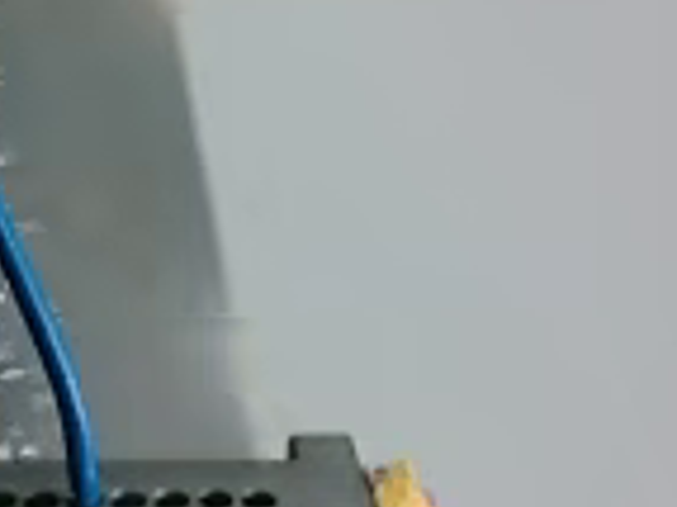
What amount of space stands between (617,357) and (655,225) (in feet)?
0.121

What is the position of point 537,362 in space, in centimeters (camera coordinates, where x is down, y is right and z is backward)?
(2.9, 5.2, -39.2)

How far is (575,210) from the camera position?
0.395m

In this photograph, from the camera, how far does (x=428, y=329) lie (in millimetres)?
383

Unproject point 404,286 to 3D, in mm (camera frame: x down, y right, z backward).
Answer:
(9, 17, -380)

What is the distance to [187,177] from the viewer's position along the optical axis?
0.354 metres

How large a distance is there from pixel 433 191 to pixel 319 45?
49 mm

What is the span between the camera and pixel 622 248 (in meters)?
0.399

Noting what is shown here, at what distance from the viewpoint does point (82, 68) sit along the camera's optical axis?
0.346 metres

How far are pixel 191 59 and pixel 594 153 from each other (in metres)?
0.112

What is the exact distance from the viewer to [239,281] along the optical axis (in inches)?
14.26

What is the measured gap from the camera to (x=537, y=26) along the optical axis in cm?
39.2

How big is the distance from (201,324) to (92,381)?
0.031 m

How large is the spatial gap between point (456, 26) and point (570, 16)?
32 mm

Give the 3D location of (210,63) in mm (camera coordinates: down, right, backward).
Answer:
(-48, -32, -361)

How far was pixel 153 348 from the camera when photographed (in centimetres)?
34.8

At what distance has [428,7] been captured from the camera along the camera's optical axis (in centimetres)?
38.2
